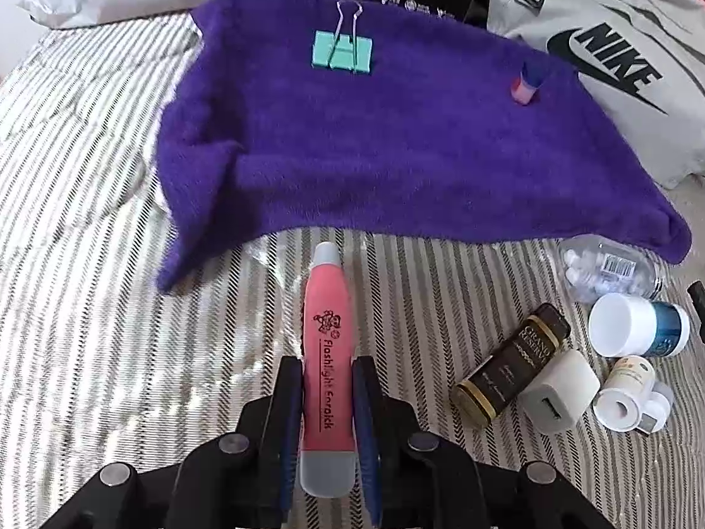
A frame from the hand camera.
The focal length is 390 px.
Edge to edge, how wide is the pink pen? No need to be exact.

roughly 15 millimeters

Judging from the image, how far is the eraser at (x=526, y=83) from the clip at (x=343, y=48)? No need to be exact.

roughly 157 millimeters

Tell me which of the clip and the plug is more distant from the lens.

the clip

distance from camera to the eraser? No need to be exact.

roughly 267 millimeters

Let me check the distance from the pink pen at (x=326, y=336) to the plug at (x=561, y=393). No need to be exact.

roughly 106 millimeters

